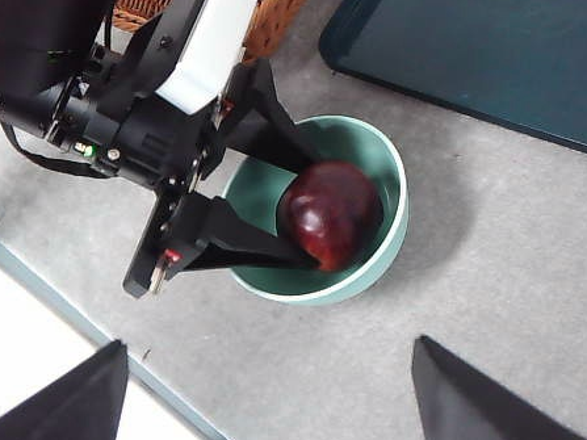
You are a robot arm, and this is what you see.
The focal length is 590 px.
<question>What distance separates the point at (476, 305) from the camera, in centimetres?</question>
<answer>33.9 centimetres.</answer>
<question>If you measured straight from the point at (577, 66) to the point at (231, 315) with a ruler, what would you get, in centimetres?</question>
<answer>26.7 centimetres.</answer>
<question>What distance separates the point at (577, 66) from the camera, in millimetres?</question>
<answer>367 millimetres.</answer>
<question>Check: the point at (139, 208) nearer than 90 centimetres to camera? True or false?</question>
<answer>True.</answer>
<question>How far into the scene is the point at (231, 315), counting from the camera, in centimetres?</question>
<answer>39.8 centimetres.</answer>
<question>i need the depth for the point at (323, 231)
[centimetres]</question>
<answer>30.8 centimetres.</answer>
